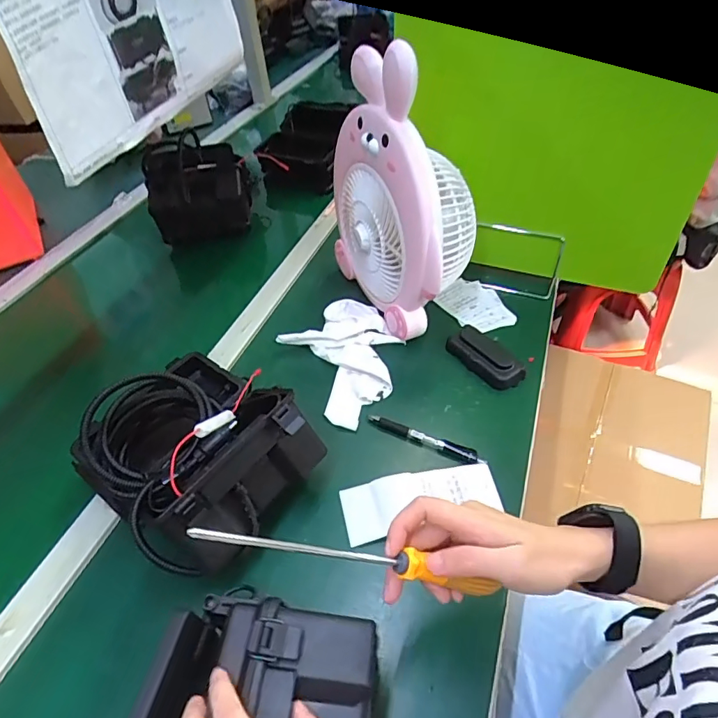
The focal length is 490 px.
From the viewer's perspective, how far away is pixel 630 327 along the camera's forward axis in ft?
4.994

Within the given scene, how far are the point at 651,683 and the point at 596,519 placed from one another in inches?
4.13

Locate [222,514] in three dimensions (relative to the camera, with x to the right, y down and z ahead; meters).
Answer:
(-0.122, 0.139, 0.435)

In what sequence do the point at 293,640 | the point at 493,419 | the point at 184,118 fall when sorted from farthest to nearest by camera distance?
the point at 184,118 > the point at 493,419 > the point at 293,640

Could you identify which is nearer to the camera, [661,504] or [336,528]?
[336,528]

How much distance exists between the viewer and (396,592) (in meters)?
0.341

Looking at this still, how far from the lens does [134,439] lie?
50.8 cm

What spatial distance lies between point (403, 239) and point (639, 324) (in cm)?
123.7

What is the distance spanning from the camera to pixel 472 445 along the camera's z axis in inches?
21.76

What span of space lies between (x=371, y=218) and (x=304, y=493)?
343 millimetres

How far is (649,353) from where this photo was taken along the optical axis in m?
1.373

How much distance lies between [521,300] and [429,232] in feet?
0.773

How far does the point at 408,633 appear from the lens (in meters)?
0.428

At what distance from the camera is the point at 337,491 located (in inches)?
20.99

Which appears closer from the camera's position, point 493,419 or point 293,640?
point 293,640

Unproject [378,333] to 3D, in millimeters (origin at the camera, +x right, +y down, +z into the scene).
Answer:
(27, -34, 656)

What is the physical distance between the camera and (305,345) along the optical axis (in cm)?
66.4

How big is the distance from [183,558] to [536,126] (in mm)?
517

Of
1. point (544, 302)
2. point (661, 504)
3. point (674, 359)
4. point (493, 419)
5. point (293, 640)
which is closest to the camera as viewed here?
point (293, 640)

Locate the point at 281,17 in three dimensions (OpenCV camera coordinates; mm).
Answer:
(-316, -1389, 1981)

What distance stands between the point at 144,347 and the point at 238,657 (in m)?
0.792

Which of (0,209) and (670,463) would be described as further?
(670,463)

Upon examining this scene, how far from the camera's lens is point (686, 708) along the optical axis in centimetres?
25.6
